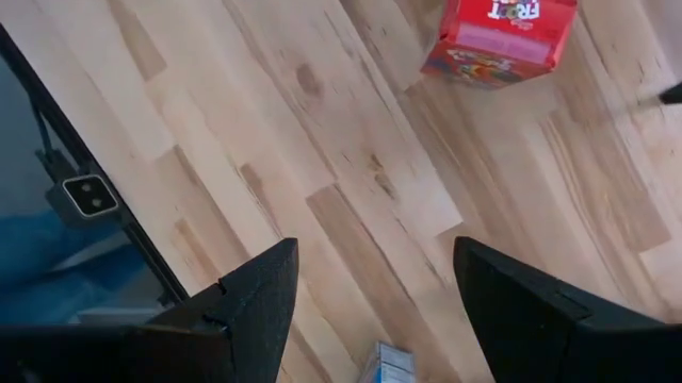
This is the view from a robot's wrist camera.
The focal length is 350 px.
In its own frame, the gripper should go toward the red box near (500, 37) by 80 mm to the right and 70 mm up.
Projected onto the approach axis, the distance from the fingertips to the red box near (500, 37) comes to 128 mm.
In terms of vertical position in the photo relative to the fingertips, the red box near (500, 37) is further up.
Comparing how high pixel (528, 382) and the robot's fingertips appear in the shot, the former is lower.
